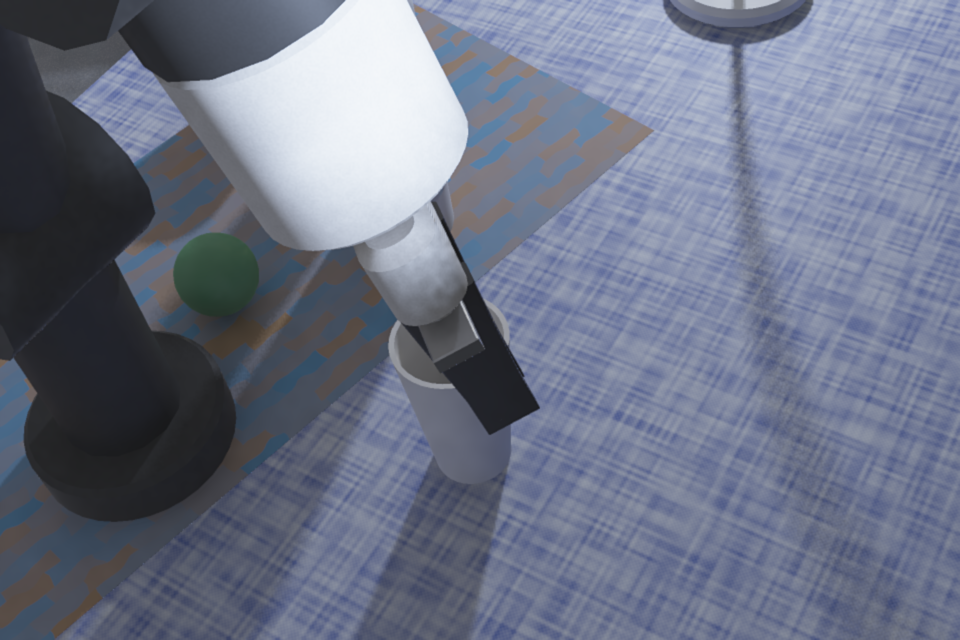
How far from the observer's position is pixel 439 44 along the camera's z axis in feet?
3.293

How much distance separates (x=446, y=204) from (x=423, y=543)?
0.250m

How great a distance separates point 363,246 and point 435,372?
1.179 feet

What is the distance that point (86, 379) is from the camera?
0.680 metres

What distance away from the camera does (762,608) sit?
0.665 m

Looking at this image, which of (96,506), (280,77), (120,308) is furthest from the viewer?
(96,506)

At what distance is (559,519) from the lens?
714mm

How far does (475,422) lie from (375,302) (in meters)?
0.185

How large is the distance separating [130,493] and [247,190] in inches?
16.30

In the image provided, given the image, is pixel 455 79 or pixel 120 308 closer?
pixel 120 308

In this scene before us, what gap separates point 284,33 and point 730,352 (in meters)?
0.514

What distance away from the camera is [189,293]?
2.652ft

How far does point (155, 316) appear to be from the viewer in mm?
851

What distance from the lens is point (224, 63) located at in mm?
316

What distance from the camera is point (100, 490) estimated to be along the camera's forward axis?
72.2cm

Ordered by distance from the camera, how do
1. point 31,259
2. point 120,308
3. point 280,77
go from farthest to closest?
point 120,308
point 31,259
point 280,77

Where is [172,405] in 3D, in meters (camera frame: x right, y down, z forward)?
(-0.186, 0.052, 0.745)

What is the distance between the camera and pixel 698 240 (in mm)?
837

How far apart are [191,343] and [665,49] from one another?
1.441ft

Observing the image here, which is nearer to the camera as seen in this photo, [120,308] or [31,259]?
[31,259]

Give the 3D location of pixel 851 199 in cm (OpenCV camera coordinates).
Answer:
(25.4, -8.2, 84.4)

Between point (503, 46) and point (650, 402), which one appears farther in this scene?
point (503, 46)

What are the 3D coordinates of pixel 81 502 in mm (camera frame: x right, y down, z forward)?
(-236, 108, 731)
